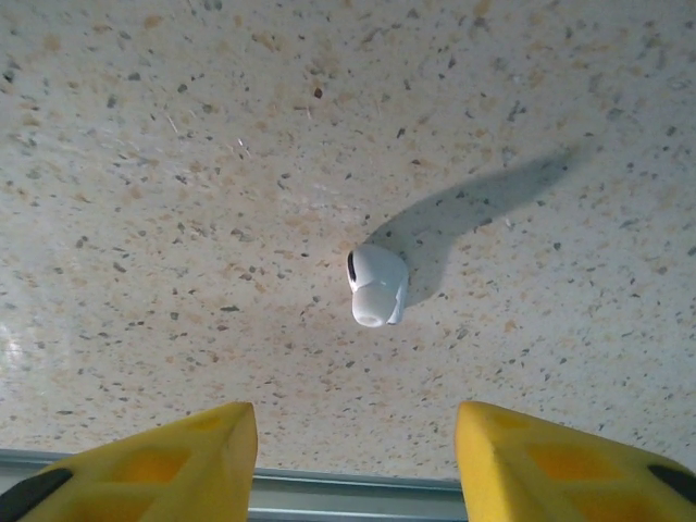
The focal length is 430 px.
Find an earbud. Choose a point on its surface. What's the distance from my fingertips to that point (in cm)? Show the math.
Where the fingertips would meet: pixel (355, 423), depth ≈ 9.3 cm
Earbud: pixel (377, 274), depth ≈ 11.5 cm
Forward = object depth − fingertip depth = 11.5 − 9.3 = 2.2 cm
Right of the fingertips ≈ 0.6 cm
Down from the fingertips ≈ -3.2 cm
Total distance = √(forward² + right² + down²) = √(2.2² + 0.6² + (-3.2)²) = 3.9 cm
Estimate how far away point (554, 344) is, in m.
0.16
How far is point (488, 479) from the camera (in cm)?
7.3
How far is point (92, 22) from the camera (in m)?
0.09
